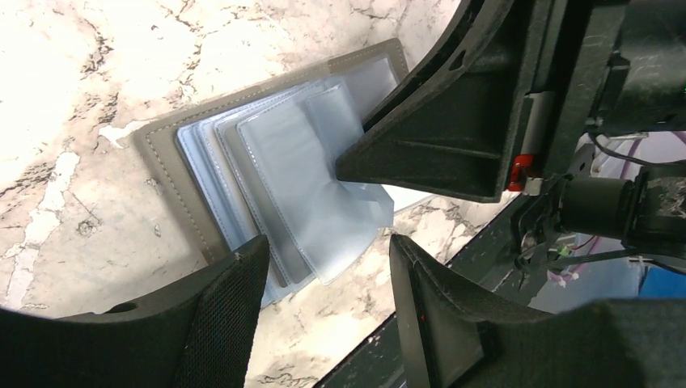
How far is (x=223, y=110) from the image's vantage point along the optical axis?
0.161 meters

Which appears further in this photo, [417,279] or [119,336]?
[417,279]

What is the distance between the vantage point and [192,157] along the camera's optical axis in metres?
0.151

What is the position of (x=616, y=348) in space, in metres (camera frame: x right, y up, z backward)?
(0.025, -0.014, -0.032)

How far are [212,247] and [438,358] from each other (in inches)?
4.86

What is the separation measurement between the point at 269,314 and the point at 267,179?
7.6 cm

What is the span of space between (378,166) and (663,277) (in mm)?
789

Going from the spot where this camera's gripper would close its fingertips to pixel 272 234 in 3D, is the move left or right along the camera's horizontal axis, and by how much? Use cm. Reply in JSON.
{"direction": "left", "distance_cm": 2.9}

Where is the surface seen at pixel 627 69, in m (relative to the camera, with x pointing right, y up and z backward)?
(0.103, 0.047, -0.127)

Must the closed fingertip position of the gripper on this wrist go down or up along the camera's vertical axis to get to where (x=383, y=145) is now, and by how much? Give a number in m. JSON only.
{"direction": "up", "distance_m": 0.044}

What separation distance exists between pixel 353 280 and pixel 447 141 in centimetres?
11.1

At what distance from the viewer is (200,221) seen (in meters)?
0.162

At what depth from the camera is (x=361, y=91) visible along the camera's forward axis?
208 millimetres

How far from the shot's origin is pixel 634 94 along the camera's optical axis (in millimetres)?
133

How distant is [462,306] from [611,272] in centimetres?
64.0

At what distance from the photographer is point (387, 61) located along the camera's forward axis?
21.9 centimetres

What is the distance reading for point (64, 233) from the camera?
0.132 m

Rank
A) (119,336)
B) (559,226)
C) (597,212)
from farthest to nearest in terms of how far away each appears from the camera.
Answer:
(559,226) → (597,212) → (119,336)

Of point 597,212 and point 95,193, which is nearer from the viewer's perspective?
point 95,193

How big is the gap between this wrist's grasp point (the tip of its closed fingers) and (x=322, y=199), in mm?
40

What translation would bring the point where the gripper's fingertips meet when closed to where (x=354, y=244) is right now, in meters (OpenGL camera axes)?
(0.012, -0.008, -0.049)

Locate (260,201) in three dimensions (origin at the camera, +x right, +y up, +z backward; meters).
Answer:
(-0.041, -0.002, -0.166)

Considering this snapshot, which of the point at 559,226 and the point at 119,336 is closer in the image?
the point at 119,336

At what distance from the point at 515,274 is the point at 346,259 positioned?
241 mm

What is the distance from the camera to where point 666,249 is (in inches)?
11.60

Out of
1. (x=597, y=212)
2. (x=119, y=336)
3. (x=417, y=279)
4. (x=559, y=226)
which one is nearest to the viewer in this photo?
(x=119, y=336)

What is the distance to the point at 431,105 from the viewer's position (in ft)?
0.498
